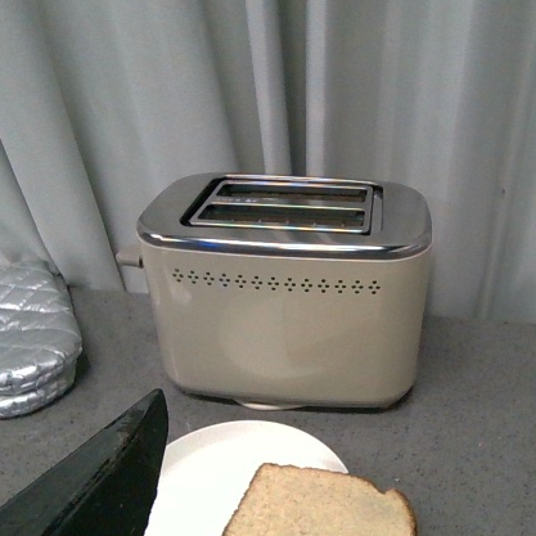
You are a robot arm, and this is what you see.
Carrying the plate located at (210, 465) to the bread means a horizontal move to the right in the frame.
Measured along the camera's axes, the move that sends the plate located at (210, 465) to where the toaster located at (289, 282) is comes to 7 centimetres to the right, 16 centimetres up and 3 centimetres back.
Vertical direction of the toaster from the bread in the frame: up
